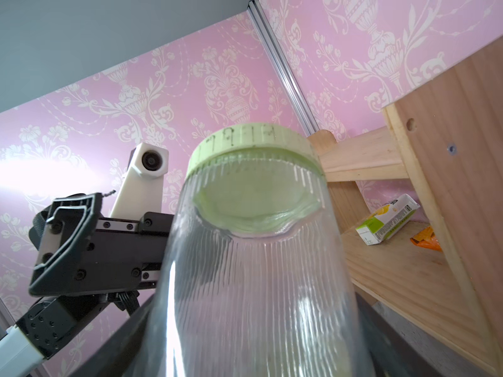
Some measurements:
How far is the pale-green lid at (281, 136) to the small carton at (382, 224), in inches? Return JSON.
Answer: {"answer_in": 18}
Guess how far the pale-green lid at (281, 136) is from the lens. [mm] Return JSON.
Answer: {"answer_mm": 105}
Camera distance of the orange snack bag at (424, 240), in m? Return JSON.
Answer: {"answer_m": 0.37}
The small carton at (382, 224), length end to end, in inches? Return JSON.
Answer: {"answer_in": 6}
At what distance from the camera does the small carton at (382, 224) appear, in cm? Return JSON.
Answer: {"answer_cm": 46}
